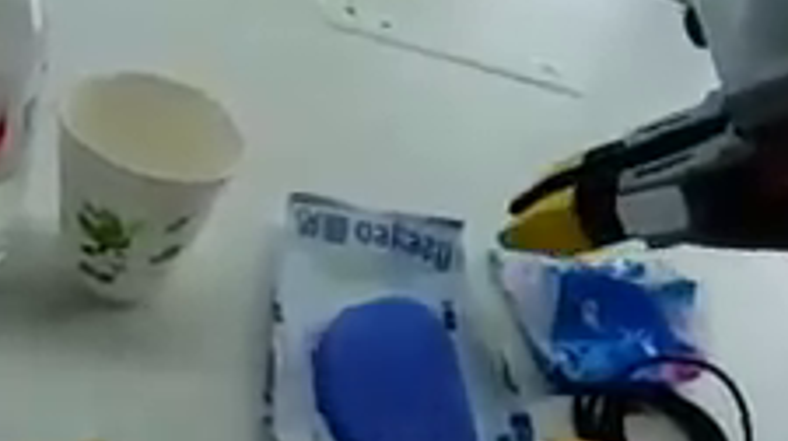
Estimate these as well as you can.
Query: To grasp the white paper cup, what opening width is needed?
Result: 2.4 inches
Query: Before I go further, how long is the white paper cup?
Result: 3.5 inches
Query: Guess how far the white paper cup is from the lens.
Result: 12.1 inches
